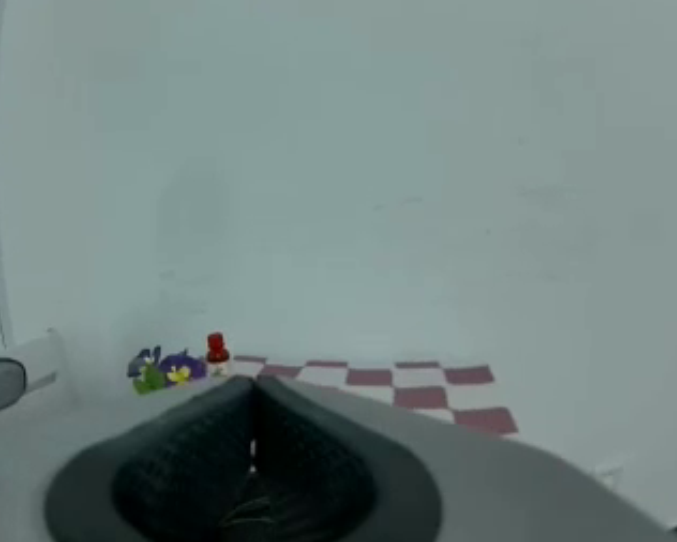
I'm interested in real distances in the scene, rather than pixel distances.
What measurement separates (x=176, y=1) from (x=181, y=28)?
94 mm

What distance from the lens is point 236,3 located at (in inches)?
22.33

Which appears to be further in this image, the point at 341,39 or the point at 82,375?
the point at 82,375

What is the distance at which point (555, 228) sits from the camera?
0.573 m

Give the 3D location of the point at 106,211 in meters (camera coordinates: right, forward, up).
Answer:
(-0.635, 0.728, 0.152)

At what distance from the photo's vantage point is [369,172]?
0.608 metres

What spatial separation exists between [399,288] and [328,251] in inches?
6.02

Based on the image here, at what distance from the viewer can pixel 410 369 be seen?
2.006ft

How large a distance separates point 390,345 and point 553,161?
0.460 meters

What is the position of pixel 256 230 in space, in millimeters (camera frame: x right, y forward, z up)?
(-173, 665, 85)

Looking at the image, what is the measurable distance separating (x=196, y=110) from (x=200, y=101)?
0.023 metres

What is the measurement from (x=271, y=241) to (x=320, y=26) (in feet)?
1.541

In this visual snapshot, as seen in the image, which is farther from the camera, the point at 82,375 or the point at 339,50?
the point at 82,375

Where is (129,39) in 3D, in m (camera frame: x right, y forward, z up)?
(-0.549, 0.619, 0.634)

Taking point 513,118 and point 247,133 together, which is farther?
point 247,133

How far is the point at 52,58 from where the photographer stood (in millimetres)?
564

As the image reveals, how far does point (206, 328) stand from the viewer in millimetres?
730

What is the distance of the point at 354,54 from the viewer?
0.565m

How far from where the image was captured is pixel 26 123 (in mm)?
527

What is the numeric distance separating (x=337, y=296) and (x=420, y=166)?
298mm

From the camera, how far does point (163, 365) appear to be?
0.345 meters
